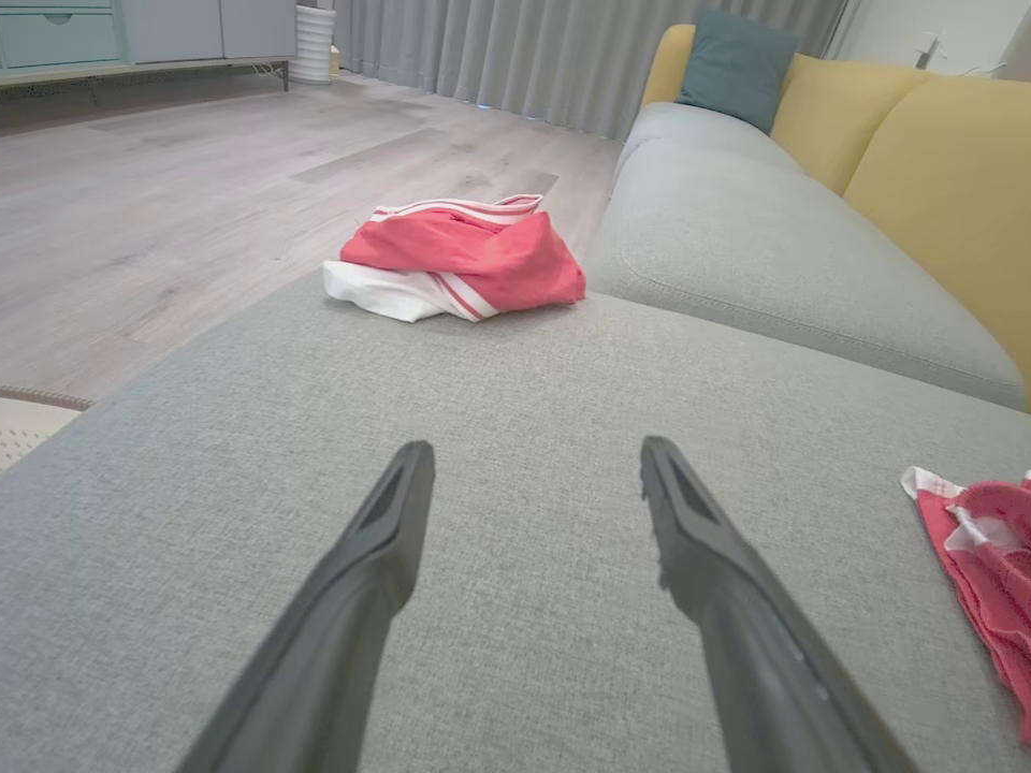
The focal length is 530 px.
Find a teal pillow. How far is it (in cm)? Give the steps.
Position in the image: (742, 52)
Opposite edges: (691, 55), (781, 84)
Size in pixels = sqrt((781 - 691)^2 + (84 - 55)^2) = 95 px
Real size ≈ 42.6 cm
Depth = focal length * real size / size in pixels = 530 * 42.6 / 95 = 237.7 cm
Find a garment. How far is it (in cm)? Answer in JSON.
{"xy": [470, 259], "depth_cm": 35.2}
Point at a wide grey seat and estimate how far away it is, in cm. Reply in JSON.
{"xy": [59, 626], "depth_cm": 17.3}
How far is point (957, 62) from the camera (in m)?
1.600
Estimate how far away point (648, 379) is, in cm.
34.1
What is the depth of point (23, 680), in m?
0.160
